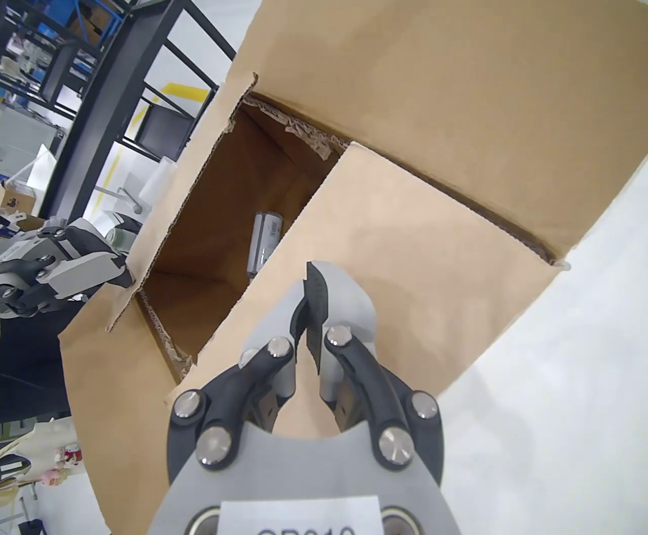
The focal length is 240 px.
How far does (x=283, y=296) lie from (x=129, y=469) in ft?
0.69

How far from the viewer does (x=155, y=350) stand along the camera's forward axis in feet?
0.72

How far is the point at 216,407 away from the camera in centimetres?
6.5

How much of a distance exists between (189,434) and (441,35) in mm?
211

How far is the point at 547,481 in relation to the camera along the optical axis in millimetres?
200

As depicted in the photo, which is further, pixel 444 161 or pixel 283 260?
pixel 283 260

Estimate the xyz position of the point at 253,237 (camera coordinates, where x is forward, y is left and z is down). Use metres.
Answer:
(0.336, 0.087, -0.047)

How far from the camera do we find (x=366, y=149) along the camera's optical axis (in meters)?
0.14

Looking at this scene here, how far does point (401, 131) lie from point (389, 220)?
0.174 ft

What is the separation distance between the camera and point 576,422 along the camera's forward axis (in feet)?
0.65

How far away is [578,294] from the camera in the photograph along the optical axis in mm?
209

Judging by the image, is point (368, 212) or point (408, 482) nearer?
point (408, 482)

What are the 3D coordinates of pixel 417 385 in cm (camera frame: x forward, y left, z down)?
(12.1, -5.0, 5.6)

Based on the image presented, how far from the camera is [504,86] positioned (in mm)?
108

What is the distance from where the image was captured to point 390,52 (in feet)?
0.46

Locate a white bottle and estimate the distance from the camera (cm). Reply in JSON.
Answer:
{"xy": [265, 237], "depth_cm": 33.2}

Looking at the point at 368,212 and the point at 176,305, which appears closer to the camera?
the point at 368,212

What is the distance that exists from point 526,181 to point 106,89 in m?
0.92
